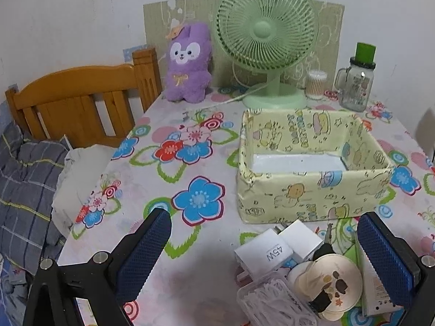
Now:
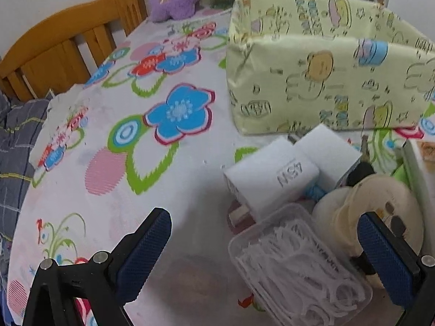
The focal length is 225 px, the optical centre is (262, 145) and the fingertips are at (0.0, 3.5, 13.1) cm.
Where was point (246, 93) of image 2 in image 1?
[249, 203]
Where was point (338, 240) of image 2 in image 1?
[301, 292]
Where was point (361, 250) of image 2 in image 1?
[313, 298]
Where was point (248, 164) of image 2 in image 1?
[249, 246]
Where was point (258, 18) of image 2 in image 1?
[259, 129]
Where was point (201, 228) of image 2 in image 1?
[218, 282]
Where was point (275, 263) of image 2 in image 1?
[264, 304]
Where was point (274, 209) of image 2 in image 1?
[264, 273]
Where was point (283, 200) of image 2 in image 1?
[270, 268]
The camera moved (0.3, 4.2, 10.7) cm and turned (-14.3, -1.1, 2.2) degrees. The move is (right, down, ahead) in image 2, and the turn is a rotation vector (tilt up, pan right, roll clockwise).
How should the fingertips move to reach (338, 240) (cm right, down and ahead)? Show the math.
In image 1: (301, 292)
Lens distortion: too large to triangulate
Depth by eye ~ 12.3 cm
Right of the camera ~ 4.6 cm
Down from the camera ~ 5.8 cm
From the fingertips = (right, down, depth) - fingertips = (4.6, 5.8, 12.3) - (0.0, 3.5, 13.1) = (4.6, 2.3, -0.8) cm
Between the fingers? no
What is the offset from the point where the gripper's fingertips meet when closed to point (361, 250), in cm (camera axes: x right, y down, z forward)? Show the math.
In image 1: (313, 298)
Lens distortion: significant, but it mostly cancels in the depth
Corrected for the turn = (313, 298) rotated by (14.3, 1.1, -2.2) degrees = (315, 225)
Disparity in x = 315 - 361 = -46 px
Pixels from centre = 315 - 262 = 53 px
Depth = (focal length * move right - pixels from centre * move ahead) / disparity = (225 * 0.3 - 53 * 10.7) / (-46) = (67.5 - 567.1) / (-46) = -499.6 / (-46) = 10.9 cm
Right of the camera ~ 5.6 cm
Down from the camera ~ 5.9 cm
From the fingertips = (right, down, depth) - fingertips = (5.6, 5.9, 10.9) - (0.0, 3.5, 13.1) = (5.6, 2.4, -2.2) cm
Between the fingers? no
